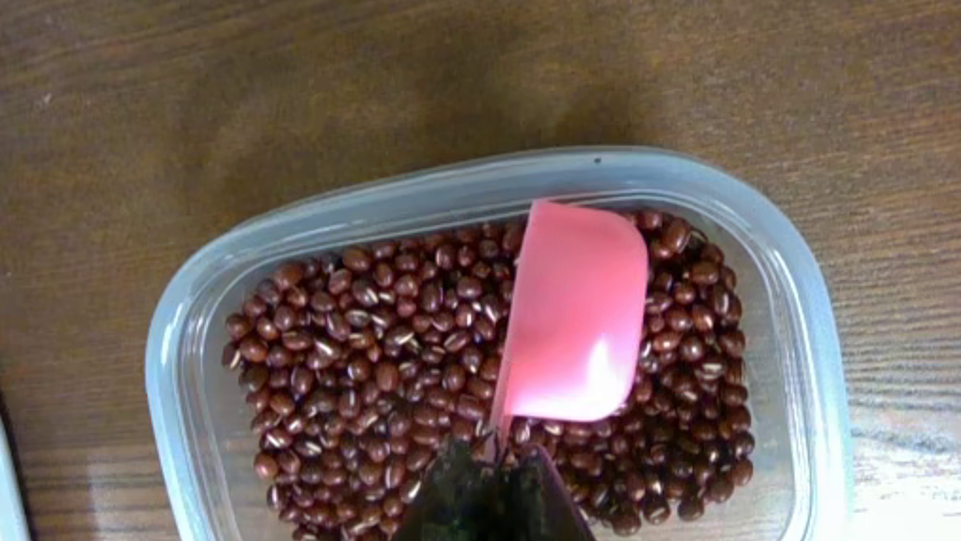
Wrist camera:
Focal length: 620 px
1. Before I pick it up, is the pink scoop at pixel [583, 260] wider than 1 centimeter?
Yes
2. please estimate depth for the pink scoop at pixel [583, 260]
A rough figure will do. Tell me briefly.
The pink scoop at pixel [583, 260] has a depth from the camera of 0.11 meters.
